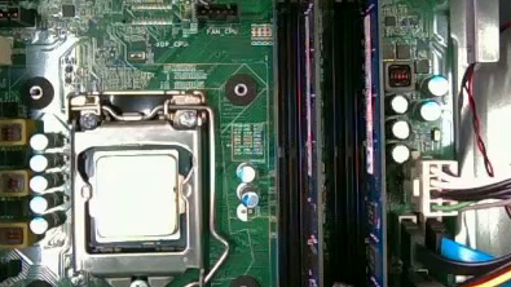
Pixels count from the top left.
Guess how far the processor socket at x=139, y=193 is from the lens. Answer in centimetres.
Approx. 18.4cm

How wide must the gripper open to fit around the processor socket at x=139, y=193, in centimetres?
Approx. 4.8cm

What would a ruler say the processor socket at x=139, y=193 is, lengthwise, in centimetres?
Approx. 6.7cm

